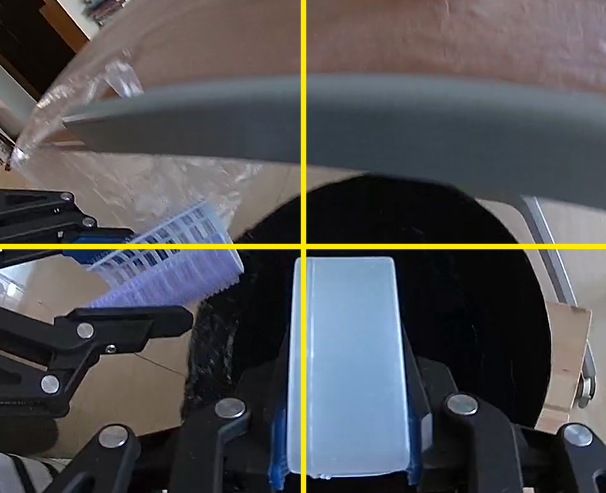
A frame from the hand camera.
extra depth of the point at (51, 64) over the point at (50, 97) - 211 cm
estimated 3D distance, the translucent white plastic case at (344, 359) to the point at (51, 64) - 350 cm
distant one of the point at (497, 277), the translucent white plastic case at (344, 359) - the point at (497, 277)
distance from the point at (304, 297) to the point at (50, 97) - 37 cm
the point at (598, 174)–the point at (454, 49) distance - 8 cm
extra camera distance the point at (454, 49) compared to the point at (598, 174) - 5 cm
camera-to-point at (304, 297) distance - 10 cm
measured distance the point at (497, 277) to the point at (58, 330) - 22 cm
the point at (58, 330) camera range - 12 cm
